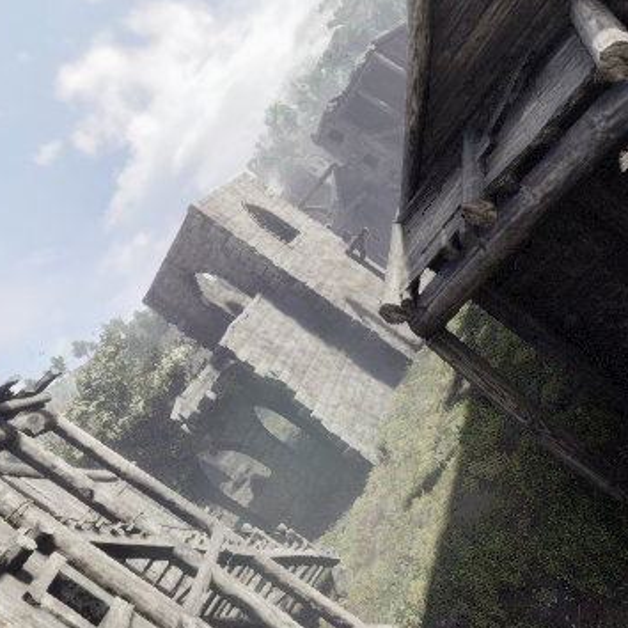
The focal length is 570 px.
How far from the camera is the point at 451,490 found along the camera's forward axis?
15290 mm

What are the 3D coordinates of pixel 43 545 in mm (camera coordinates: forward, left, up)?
(9080, 4377, -3678)

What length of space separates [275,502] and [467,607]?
17.8 m

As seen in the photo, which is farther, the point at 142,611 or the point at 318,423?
the point at 318,423

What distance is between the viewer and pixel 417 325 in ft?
29.4

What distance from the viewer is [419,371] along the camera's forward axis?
22997 mm

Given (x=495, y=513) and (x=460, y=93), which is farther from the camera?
(x=495, y=513)

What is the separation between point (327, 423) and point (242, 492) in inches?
671

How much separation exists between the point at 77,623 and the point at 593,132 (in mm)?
9095

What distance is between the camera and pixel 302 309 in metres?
24.5

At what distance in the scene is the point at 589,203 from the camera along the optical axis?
28.9ft

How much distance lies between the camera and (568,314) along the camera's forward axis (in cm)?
1036

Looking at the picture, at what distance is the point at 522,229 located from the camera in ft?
24.5

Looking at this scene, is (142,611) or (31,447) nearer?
(142,611)

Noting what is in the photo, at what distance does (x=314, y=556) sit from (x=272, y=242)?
13.1m

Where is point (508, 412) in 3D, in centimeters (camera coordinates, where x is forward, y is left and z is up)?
(924, -295, -147)

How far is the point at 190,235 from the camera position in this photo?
24329mm

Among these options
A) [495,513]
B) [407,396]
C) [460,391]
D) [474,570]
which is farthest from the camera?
[407,396]

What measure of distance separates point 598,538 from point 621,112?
635 centimetres

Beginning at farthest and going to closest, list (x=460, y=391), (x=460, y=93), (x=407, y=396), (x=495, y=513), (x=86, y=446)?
(x=407, y=396), (x=460, y=391), (x=86, y=446), (x=495, y=513), (x=460, y=93)

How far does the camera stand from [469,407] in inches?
670

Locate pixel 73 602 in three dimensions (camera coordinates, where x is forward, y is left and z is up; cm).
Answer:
(882, 374, -439)

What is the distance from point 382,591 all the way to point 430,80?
483 inches
